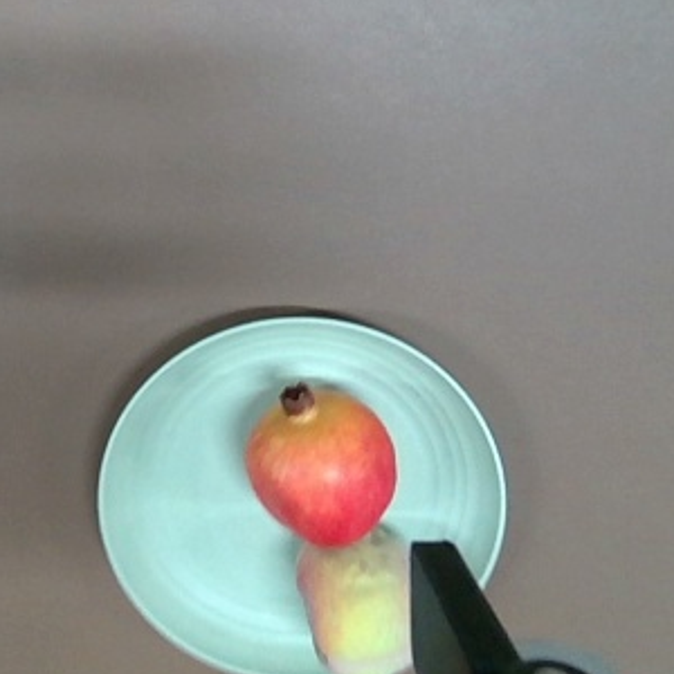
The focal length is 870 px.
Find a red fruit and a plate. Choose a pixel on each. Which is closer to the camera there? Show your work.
Red fruit: pixel (320, 450), depth ~ 42.4 cm
Plate: pixel (198, 553), depth ~ 51.1 cm
Comparison: 42.4 < 51.1
Closer: red fruit
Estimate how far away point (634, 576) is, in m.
0.503
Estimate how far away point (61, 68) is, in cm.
45.9
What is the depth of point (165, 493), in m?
0.502
